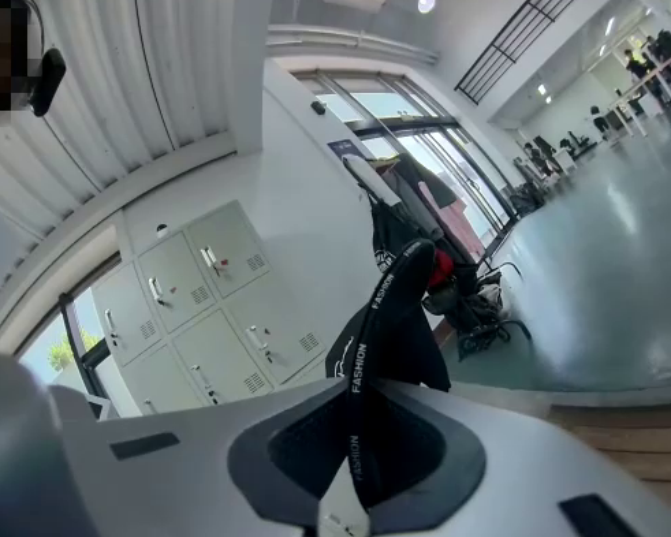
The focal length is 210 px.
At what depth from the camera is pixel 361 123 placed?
2677 millimetres

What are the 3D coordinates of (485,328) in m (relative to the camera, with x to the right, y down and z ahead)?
(0.863, 0.345, 0.981)

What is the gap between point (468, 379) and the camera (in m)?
0.942

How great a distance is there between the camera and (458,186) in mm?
2958

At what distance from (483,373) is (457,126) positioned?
209.06 inches

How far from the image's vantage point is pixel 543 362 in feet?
2.039

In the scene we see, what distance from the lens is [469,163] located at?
10.943 ft

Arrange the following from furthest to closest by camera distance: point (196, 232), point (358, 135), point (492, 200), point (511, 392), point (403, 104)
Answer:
point (403, 104) > point (492, 200) > point (358, 135) > point (196, 232) > point (511, 392)

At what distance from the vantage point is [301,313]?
94.3cm

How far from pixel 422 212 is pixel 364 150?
130.5 centimetres

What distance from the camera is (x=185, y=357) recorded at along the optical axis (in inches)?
29.58

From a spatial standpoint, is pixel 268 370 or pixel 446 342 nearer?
pixel 268 370

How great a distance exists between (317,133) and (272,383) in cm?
227.8

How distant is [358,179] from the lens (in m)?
1.198

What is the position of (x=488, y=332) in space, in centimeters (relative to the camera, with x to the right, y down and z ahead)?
(97.1, 40.8, 107.4)

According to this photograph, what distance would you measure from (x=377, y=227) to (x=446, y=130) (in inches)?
161.12

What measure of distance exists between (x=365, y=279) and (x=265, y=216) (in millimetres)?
915

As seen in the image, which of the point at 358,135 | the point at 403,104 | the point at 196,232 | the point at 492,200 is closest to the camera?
the point at 196,232

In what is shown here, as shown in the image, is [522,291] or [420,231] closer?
[420,231]

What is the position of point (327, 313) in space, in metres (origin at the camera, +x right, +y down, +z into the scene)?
(-0.061, 0.313, 1.428)

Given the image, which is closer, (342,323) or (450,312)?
(450,312)

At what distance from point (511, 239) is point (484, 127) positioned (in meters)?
3.306

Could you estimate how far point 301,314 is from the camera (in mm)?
940
